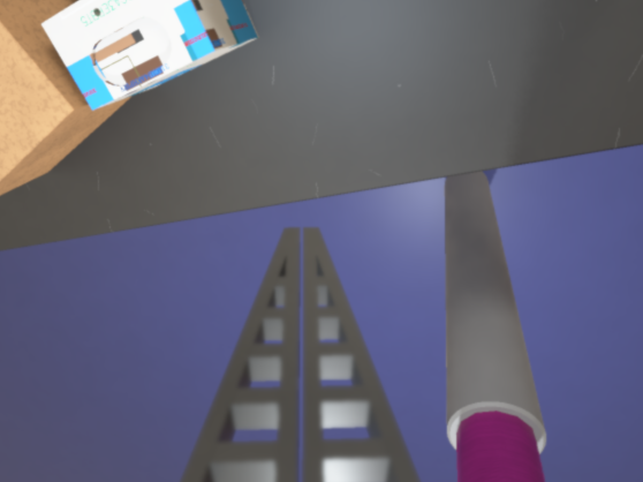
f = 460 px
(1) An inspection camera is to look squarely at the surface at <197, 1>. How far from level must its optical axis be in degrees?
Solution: 1 degree
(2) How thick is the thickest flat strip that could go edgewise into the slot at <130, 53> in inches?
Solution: 1.2 inches
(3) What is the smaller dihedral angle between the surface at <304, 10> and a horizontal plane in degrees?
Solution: 0 degrees
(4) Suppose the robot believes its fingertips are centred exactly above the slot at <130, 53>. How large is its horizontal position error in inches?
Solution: 6.2 inches
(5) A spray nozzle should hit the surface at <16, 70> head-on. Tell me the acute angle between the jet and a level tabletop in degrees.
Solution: 90 degrees
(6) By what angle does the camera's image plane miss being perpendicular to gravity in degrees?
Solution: 33 degrees
